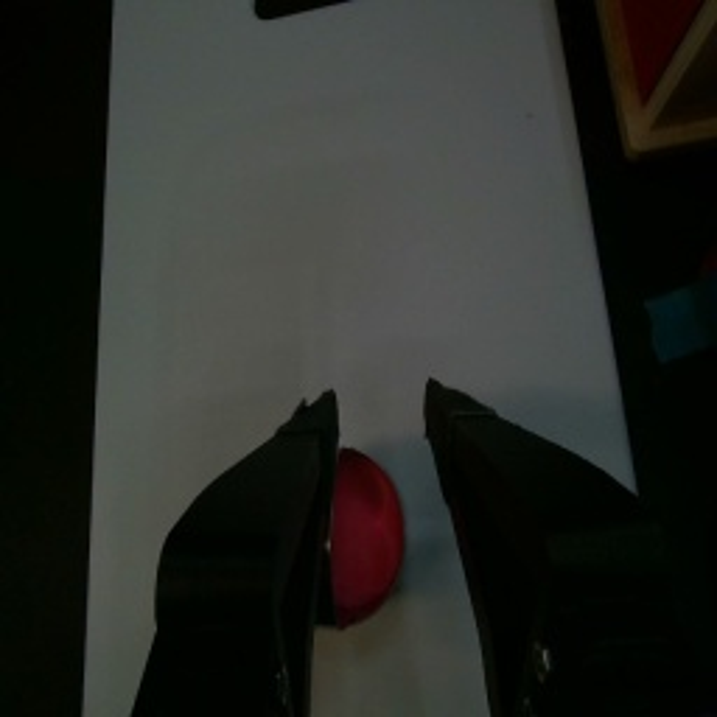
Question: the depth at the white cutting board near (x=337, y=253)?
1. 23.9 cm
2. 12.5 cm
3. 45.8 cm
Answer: 1

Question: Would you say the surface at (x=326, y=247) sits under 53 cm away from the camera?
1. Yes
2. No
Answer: 1

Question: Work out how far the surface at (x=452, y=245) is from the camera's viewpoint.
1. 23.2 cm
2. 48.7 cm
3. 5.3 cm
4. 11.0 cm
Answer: 1

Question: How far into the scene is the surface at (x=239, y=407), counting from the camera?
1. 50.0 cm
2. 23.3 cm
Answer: 2

